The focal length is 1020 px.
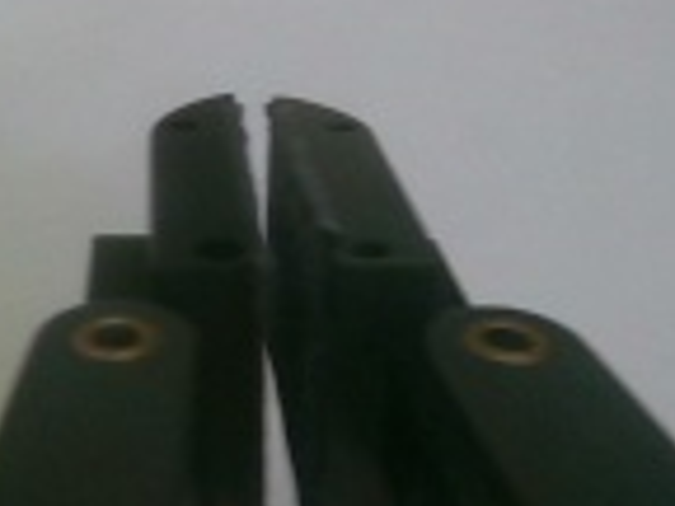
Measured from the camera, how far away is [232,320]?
0.284ft

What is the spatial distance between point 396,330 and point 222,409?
1.6 centimetres

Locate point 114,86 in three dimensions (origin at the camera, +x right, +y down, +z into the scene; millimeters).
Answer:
(-41, -30, 182)

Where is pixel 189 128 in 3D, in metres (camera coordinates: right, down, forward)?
(-0.018, -0.015, 0.118)

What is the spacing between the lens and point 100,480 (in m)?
0.063

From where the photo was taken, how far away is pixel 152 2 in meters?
0.192

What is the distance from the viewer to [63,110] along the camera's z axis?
177 mm

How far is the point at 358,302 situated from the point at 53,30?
12.2 cm

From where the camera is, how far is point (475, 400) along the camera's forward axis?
0.073 m

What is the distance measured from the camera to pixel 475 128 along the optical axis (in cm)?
19.1

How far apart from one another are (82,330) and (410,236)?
0.098ft

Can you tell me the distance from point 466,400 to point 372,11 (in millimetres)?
140

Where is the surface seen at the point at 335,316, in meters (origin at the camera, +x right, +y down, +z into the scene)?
(-0.001, 0.005, 0.086)

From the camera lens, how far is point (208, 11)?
0.634ft

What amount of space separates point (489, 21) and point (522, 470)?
0.151m

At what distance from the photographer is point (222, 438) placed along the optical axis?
0.086 metres

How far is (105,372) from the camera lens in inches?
2.91

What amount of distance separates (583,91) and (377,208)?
11.6cm
